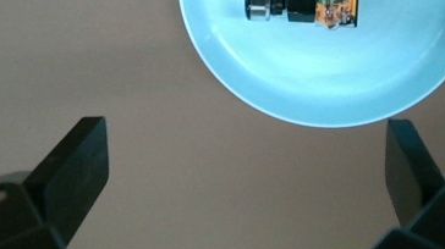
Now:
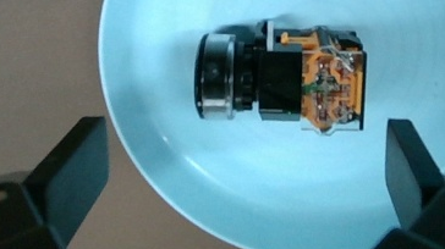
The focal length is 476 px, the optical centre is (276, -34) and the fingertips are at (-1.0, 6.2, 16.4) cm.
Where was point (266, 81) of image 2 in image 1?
out of view
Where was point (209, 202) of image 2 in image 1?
[251, 81]
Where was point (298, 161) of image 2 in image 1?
[313, 50]
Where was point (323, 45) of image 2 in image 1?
out of view
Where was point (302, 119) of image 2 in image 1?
[316, 19]
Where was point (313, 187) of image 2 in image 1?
[323, 71]
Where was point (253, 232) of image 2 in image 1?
[281, 101]
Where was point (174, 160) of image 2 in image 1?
[227, 51]
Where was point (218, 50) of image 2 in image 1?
out of view
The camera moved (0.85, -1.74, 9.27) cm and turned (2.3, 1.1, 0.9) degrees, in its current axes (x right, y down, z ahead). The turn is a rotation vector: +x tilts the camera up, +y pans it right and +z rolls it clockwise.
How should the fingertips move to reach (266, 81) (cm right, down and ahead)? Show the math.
Same point in image 1: out of view, so can't triangulate
Depth by eye ≈ 18.0 cm
Right of the camera = (x - centre x) * depth / focal length = (266 - 276) * 18.0 / 476 = -0.4 cm
Down from the camera = (y - centre y) * depth / focal length = (81 - (-34)) * 18.0 / 476 = 4.3 cm
Offset = (right, down, depth) - fingertips = (-0.4, 4.3, 18.0) - (-1.0, 6.2, 16.4) = (0.6, -1.9, 1.6) cm
Between the fingers? no
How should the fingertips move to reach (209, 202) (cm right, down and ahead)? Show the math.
Same point in image 1: (251, 81)
Lens distortion: small
Corrected for the turn = (251, 81) rotated by (-2.3, -1.1, -0.9) degrees = (243, 102)
Shift in y = 102 - 202 = -100 px
Pixels from centre = 102 - (-34) = 136 px
Depth = (focal length * move down - pixels from centre * move ahead) / shift = (476 * (-1.74) - 136 * 9.27) / (-100) = (-828.24 - 1260.72) / (-100) = -2088.96 / (-100) = 20.9 cm
Right of the camera = (x - centre x) * depth / focal length = (209 - 276) * 20.9 / 476 = -2.9 cm
Down from the camera = (y - centre y) * depth / focal length = (202 - (-34)) * 20.9 / 476 = 10.4 cm
Offset = (right, down, depth) - fingertips = (-2.9, 10.4, 20.9) - (-1.0, 6.2, 16.4) = (-1.9, 4.2, 4.5) cm
Between the fingers? no
